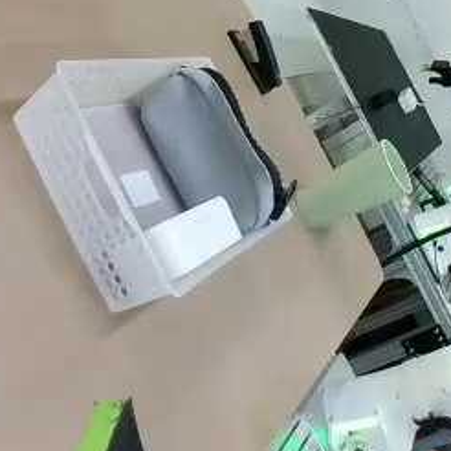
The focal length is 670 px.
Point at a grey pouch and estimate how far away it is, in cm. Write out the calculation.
Location: (193, 121)
Endpoints: (164, 78), (259, 226)
Size in pixels = sqrt((259 - 164)^2 + (226 - 78)^2) = 176 px
Real size: about 18.6 cm
Depth = focal length * real size / size in pixels = 670 * 18.6 / 176 = 70.8 cm
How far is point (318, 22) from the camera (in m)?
2.026
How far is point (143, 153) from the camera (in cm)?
70.5
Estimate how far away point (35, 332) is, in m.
0.475
